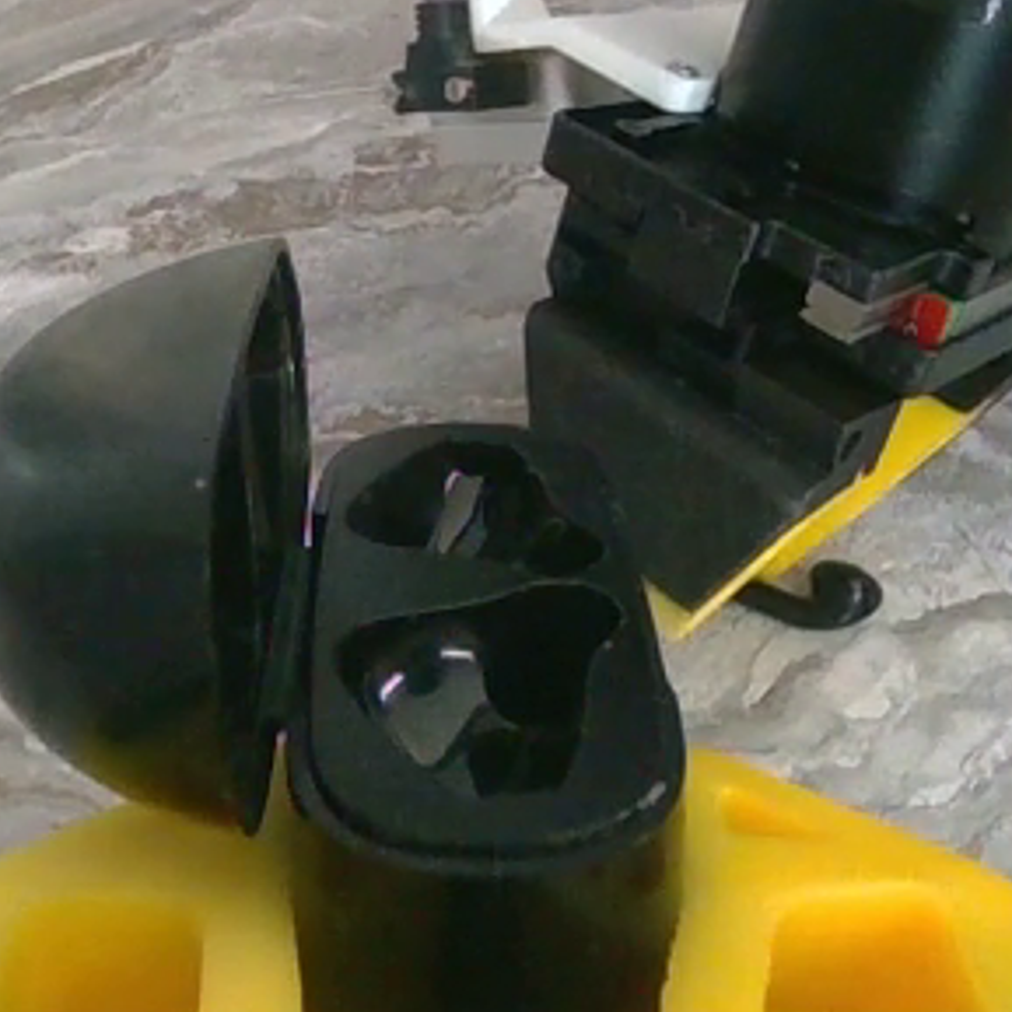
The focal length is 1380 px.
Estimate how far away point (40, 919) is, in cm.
6.9
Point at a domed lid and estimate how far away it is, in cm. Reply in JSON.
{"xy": [127, 516], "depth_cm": 6.5}
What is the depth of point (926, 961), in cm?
6.9
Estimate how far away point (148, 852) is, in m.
0.07
